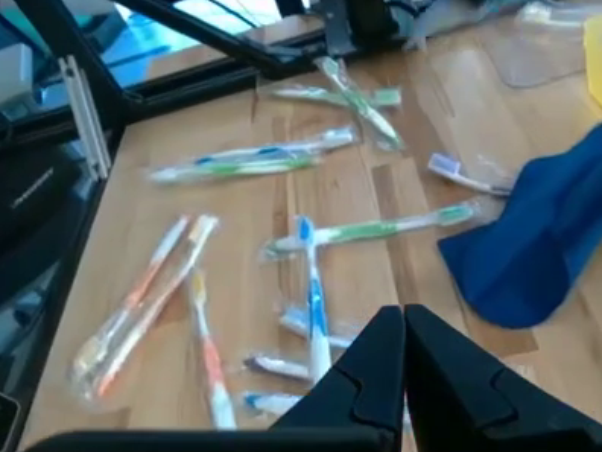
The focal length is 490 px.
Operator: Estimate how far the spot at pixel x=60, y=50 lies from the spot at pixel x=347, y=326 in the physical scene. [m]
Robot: 0.500 metres.
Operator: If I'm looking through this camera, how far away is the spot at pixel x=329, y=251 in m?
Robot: 0.434 metres.
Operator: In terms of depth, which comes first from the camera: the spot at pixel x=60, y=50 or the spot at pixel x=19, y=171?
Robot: The spot at pixel x=60, y=50.
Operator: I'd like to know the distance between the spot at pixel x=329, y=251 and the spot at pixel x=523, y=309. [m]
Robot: 0.171 metres.
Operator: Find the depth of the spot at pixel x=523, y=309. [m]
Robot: 0.333 metres.
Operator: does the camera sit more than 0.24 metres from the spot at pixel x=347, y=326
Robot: Yep.
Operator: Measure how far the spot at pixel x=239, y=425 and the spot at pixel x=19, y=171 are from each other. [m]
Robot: 1.104 metres.
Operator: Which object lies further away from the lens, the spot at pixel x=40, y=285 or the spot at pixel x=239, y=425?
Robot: The spot at pixel x=40, y=285.
